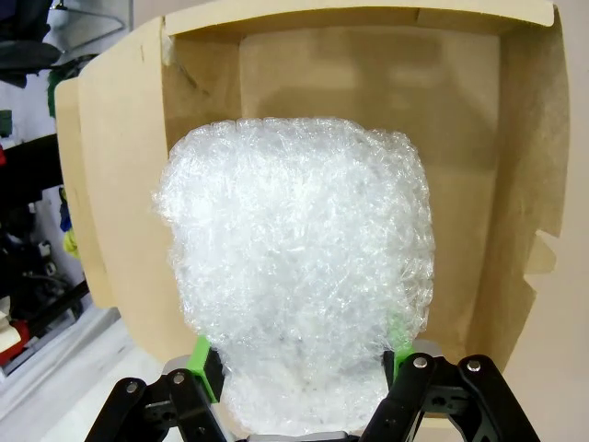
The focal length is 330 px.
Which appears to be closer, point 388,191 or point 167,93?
point 388,191

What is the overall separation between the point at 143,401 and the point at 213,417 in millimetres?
26

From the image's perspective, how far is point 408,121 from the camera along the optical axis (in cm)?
20.0

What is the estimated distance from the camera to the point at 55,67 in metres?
1.097

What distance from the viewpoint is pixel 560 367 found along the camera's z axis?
22.3 cm

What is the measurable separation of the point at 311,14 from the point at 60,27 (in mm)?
1935

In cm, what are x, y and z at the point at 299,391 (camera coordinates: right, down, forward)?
(0.1, 6.7, 12.4)

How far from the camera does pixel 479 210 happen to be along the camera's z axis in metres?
0.206

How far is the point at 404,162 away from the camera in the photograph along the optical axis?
0.333ft

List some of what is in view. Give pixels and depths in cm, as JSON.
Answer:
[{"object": "box floor", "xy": [368, 83], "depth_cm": 19.9}]

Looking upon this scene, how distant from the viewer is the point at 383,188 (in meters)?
0.095

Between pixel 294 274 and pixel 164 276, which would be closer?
pixel 294 274

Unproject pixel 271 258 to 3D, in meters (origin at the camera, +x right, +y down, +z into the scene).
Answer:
(-0.007, 0.009, 0.096)

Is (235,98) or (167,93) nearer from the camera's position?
(167,93)

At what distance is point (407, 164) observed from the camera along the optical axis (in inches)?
4.00

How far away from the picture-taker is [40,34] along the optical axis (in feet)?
3.252

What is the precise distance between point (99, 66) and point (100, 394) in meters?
1.293

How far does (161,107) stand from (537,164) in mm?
190
